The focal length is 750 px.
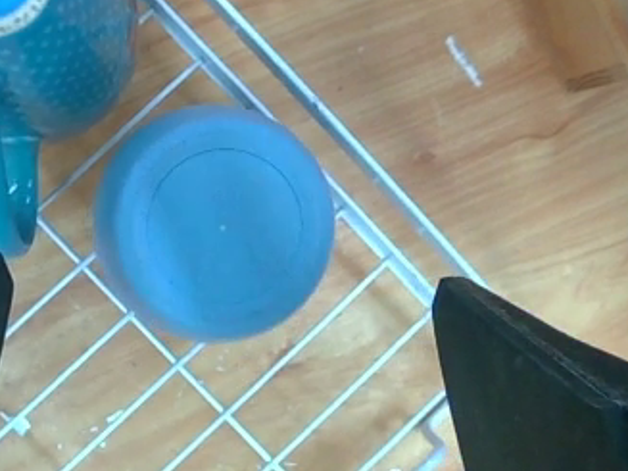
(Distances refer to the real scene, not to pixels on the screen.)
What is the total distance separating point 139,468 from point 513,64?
246 millimetres

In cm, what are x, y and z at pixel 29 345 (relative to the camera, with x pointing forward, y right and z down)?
(31.1, -12.1, 4.7)

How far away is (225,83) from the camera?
27.4 centimetres

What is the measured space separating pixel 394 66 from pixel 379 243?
0.314 feet

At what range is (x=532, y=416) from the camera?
108 millimetres

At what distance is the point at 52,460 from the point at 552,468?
26.4cm

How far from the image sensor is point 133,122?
1.036ft

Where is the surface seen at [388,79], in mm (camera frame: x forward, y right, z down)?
(340, 33, -70)

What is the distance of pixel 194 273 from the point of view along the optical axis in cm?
17.5

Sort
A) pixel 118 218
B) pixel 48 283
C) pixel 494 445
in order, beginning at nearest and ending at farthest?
pixel 494 445 → pixel 118 218 → pixel 48 283

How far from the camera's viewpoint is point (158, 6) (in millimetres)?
266

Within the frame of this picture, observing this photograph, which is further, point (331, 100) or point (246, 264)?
point (331, 100)

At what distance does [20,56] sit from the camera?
17.7 centimetres

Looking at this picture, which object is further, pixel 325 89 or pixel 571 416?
pixel 325 89

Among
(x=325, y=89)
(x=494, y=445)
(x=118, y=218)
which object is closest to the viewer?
(x=494, y=445)

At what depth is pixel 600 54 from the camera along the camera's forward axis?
322 millimetres

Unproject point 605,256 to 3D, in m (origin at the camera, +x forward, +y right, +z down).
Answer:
(0.364, 0.133, 0.009)

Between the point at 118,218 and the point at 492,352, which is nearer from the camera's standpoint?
the point at 492,352

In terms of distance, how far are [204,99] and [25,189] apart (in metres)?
0.11

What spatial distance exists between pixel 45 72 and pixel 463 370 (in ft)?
0.42

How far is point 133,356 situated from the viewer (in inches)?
12.61

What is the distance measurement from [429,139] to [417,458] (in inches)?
5.63

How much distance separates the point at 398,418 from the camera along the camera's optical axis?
0.35 m
